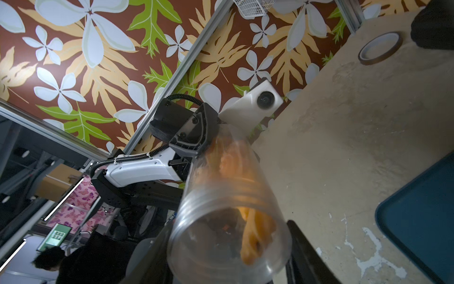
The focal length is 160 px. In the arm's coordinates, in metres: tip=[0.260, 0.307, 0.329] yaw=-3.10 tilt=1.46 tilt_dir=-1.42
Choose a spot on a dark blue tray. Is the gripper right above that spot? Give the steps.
Dark blue tray: pixel (415, 215)
Where the gripper would land: (227, 232)
Offset right in the picture ≈ 0.107 m
Offset up in the picture ≈ 0.097 m
Picture right, in the arm's axes = (cos(yaw), sin(yaw)) = (cos(-3.10), sin(-3.10)) = (-0.999, -0.042)
Picture up, in the arm's axes = (-sin(yaw), cos(yaw)) = (0.042, -0.999)
Move = offset right × picture right + offset up × picture up = 0.107 × (-0.999, -0.042) + 0.097 × (0.042, -0.999) = (-0.103, -0.101) m
Target = tip + move = (0.260, 0.307) + (-0.103, -0.101) = (0.157, 0.206) m
Length of the move = √((-0.103)² + (-0.101)²) = 0.144 m
Lined up (within 0.02 m)? 0.144 ≥ 0.02, so no
